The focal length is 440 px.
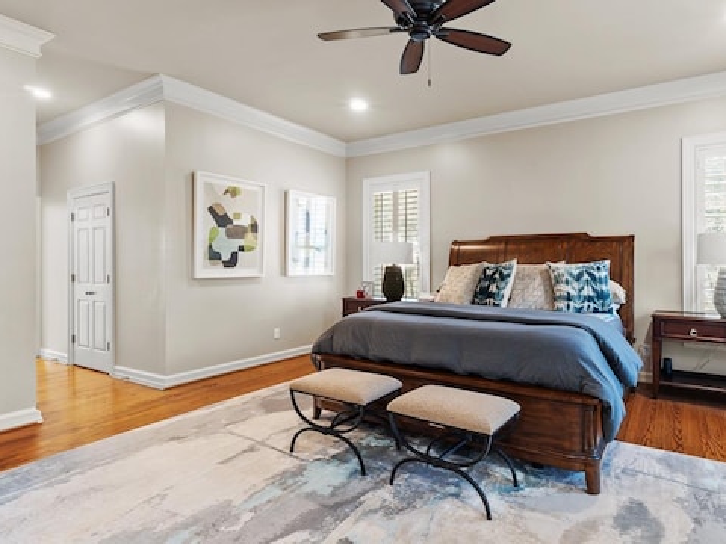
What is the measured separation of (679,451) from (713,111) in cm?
303

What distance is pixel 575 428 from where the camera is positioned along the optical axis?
86.1 inches

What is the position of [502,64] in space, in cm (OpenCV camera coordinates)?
(118, -174, 360)

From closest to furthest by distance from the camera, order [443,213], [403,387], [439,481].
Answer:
[439,481], [403,387], [443,213]

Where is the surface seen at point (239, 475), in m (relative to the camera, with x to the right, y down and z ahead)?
(-0.66, 1.11, 2.50)

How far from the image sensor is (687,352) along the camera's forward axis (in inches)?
149

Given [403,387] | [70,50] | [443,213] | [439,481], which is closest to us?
[439,481]

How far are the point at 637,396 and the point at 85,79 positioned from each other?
18.7 feet

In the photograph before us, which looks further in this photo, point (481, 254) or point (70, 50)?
point (481, 254)

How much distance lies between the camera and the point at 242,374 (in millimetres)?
4779

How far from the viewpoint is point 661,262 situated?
3.92 meters

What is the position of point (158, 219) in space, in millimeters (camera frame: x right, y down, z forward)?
(-1897, -489, 4358)

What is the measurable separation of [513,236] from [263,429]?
3.20m

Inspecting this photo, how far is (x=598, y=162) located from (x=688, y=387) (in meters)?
2.27

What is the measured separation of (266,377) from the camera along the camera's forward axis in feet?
15.2

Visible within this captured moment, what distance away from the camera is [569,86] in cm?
400

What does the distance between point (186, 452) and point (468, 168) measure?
4036 mm

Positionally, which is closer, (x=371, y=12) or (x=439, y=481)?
(x=439, y=481)

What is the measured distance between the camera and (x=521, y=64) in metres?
3.58

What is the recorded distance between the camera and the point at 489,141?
16.4 ft

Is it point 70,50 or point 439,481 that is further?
point 70,50

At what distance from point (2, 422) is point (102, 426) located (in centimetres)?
65

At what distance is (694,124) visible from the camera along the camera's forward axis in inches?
148
